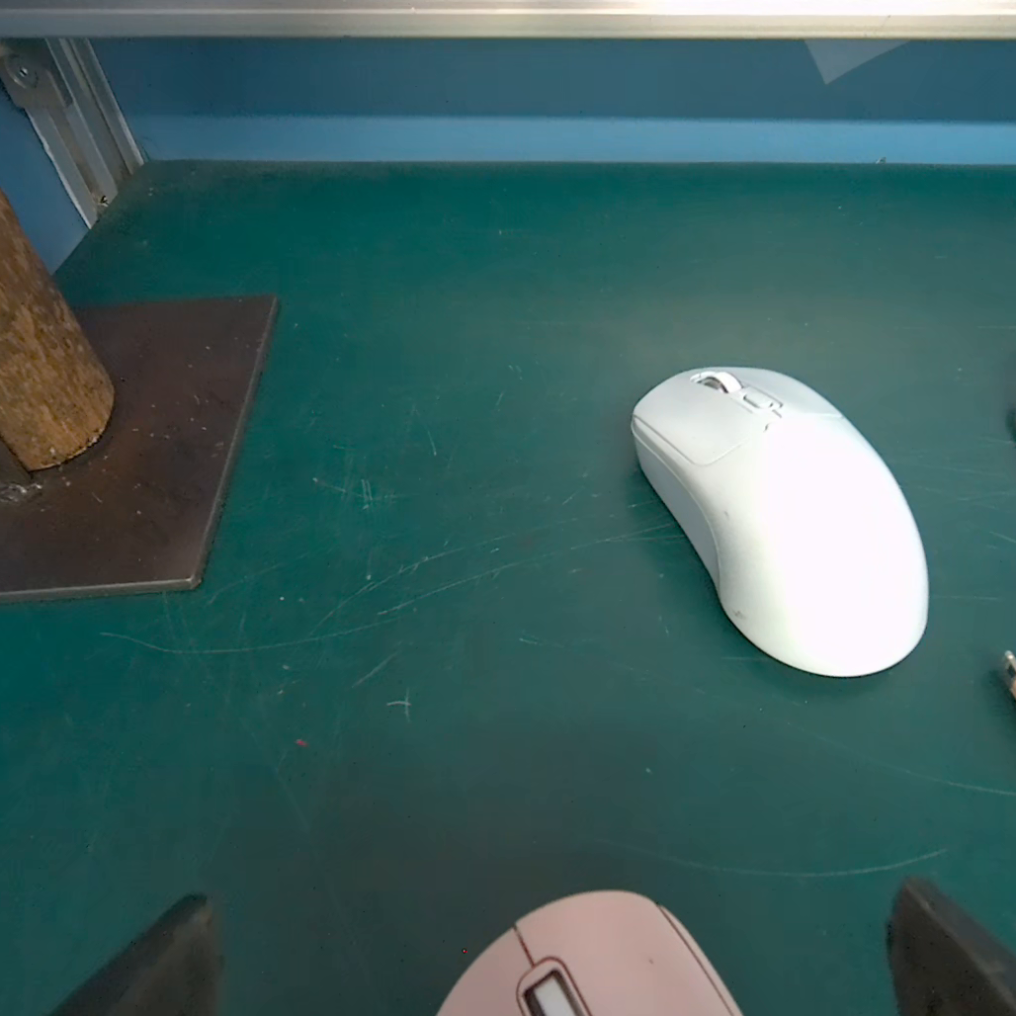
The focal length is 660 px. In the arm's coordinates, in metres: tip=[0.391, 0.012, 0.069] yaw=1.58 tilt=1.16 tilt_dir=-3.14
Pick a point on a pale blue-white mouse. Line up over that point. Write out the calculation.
Pale blue-white mouse: pixel (782, 514)
Going straight down, the gripper lands at: (550, 972)
Offset right in the picture ≈ 0.066 m
Offset up in the picture ≈ 0.098 m
Picture right, in the arm's axes = (cos(yaw), sin(yaw)) = (cos(1.58), sin(1.58)) = (-0.009, 1.000)
Picture up, in the arm's axes = (-sin(yaw), cos(yaw)) = (-1.000, -0.009)
Move = offset right * picture right + offset up * picture up = 0.066 * (-0.009, 1.000) + 0.098 * (-1.000, -0.009) = (-0.099, 0.065) m
Target = tip + move = (0.391, 0.012) + (-0.099, 0.065) = (0.292, 0.077) m
Length of the move = sqrt((-0.099)^2 + 0.065^2) = 0.118 m
Already lined up (within 0.02 m)? 0.118 >= 0.02, so no
